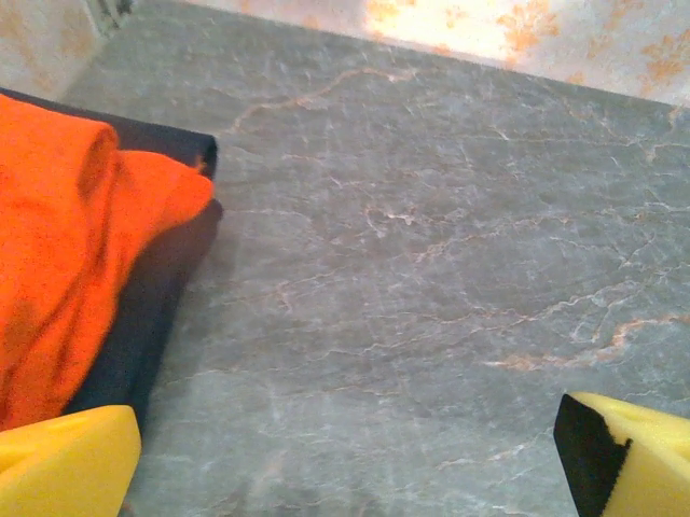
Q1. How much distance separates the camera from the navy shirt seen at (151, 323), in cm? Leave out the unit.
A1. 20.5

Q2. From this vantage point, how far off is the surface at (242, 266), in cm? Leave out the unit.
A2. 28.2

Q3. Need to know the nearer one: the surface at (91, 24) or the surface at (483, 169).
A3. surface at (483, 169)

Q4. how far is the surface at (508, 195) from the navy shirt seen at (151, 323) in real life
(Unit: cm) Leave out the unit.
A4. 27.5

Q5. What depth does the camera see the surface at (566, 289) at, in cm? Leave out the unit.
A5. 29.8

